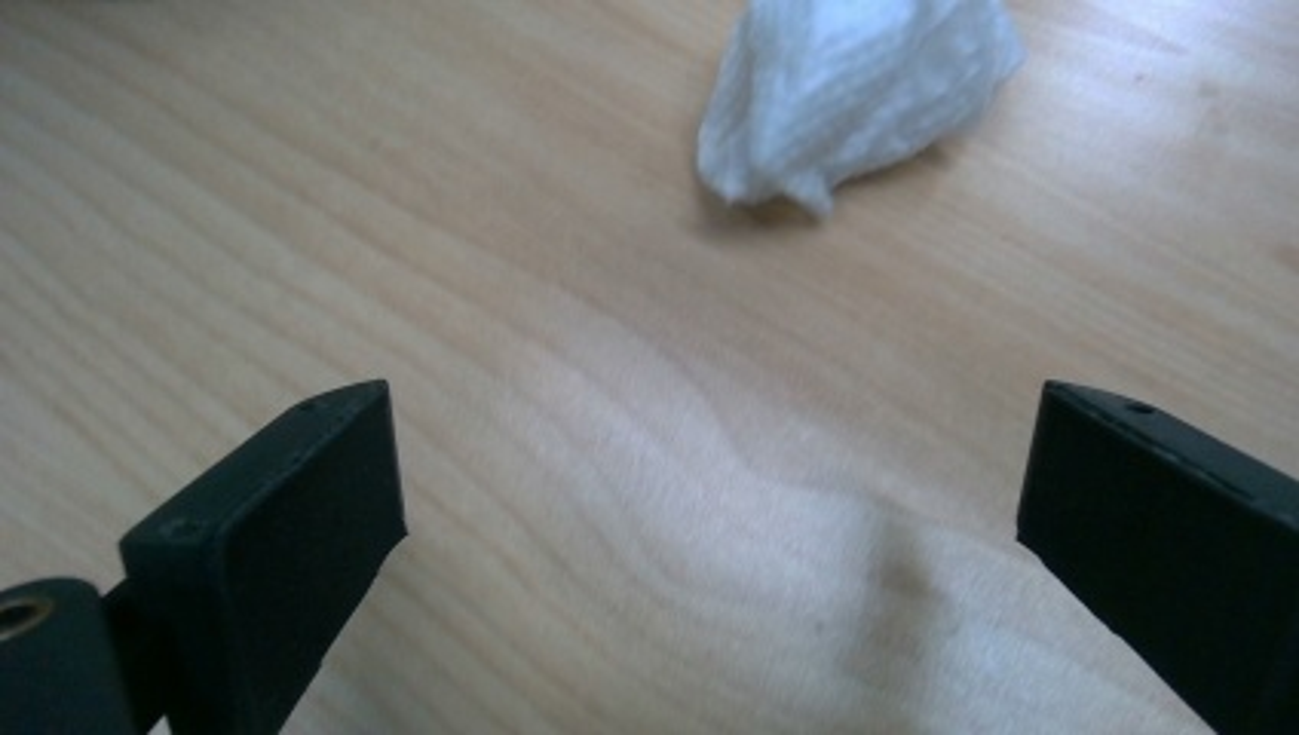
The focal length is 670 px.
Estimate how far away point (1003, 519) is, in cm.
12.3
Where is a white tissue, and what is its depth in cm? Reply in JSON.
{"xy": [859, 78], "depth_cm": 12.9}
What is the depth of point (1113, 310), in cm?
14.1
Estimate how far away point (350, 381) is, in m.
0.136
